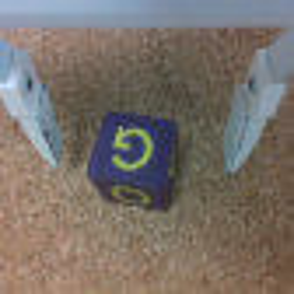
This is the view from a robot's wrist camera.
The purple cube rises 3.5 cm from the table.
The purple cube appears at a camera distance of 15.9 cm.
